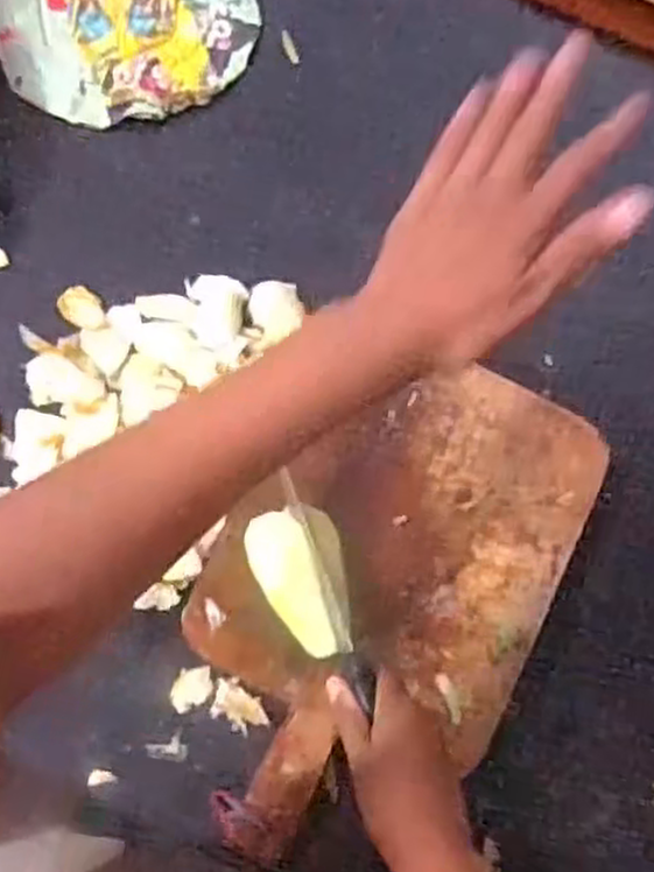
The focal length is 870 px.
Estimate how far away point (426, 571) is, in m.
0.612
